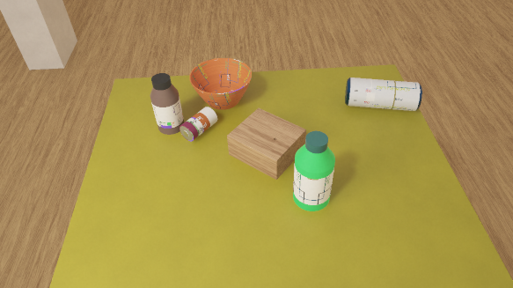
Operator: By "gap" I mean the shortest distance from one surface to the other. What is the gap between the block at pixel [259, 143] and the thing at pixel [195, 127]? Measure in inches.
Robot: 2.4
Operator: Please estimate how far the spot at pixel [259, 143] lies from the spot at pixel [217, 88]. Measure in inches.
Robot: 8.5
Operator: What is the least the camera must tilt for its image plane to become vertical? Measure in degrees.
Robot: 45
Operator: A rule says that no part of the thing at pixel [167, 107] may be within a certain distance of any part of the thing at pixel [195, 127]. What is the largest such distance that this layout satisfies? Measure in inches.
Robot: 0.4
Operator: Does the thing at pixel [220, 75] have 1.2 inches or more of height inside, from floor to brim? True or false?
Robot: True
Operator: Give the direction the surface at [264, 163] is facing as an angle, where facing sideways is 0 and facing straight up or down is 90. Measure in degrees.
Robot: 0
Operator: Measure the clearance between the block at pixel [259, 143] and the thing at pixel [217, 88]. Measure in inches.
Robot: 2.0
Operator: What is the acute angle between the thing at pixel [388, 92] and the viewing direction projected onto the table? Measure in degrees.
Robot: 79
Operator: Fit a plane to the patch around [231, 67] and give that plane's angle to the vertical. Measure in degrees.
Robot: 22
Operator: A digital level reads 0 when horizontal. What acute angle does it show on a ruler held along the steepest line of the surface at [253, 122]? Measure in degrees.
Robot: 0
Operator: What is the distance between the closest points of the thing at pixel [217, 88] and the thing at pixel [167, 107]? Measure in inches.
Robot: 1.4
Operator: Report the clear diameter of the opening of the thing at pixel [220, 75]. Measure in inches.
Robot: 4.3
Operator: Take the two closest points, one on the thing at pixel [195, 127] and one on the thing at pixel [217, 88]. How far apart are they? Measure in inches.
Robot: 0.6
